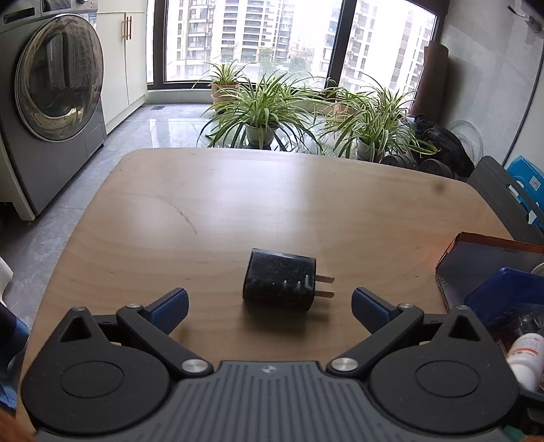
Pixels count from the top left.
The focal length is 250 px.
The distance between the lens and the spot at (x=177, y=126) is 119.0 cm.
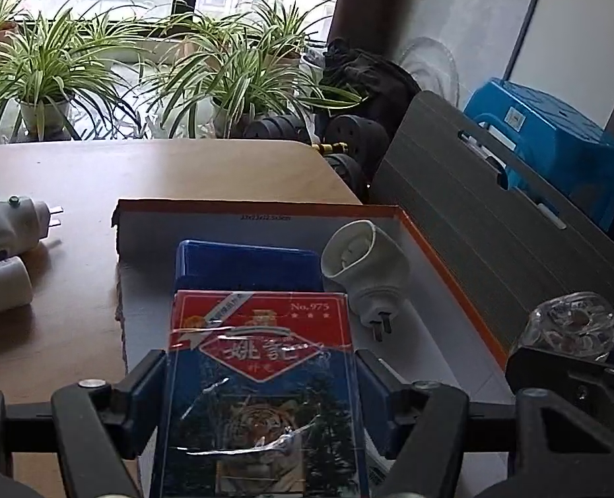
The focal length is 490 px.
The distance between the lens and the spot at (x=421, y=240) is 36.9 cm.
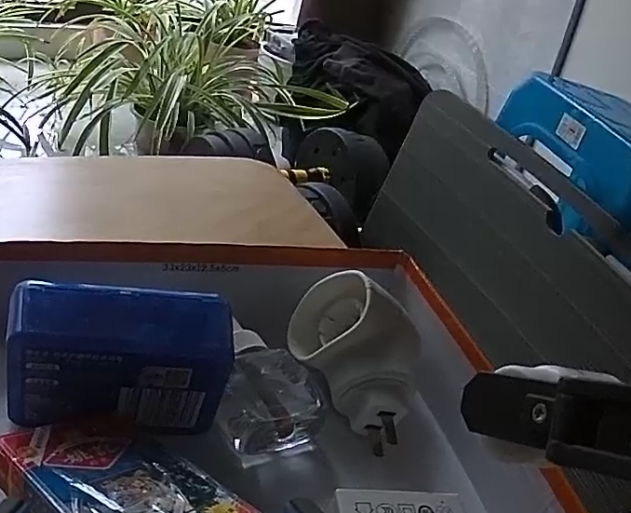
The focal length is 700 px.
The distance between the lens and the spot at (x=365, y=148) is 121.5 cm.
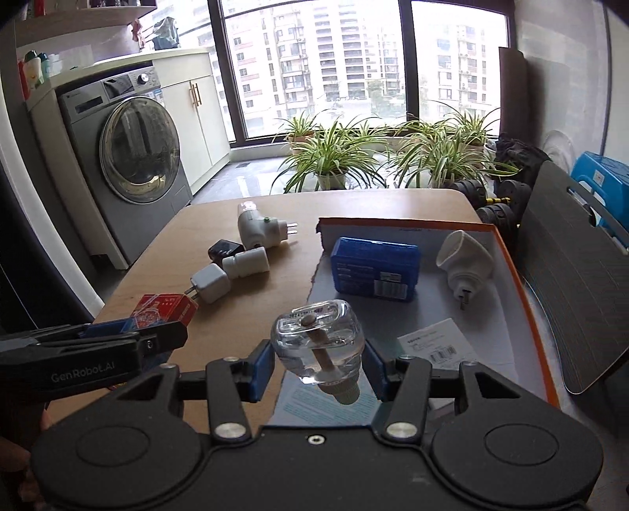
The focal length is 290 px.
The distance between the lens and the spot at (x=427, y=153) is 102.8 cm.
